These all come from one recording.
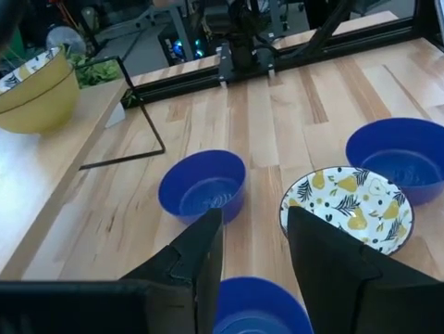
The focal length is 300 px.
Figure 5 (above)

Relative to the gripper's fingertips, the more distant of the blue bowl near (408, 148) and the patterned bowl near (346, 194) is the blue bowl.
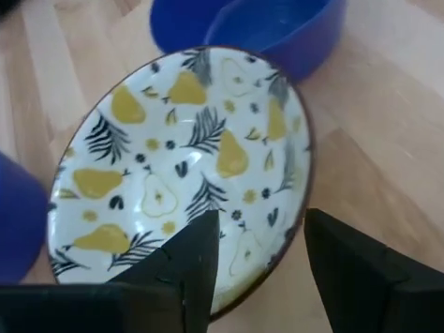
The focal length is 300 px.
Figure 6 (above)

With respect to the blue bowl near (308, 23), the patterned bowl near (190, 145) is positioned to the left in the frame.
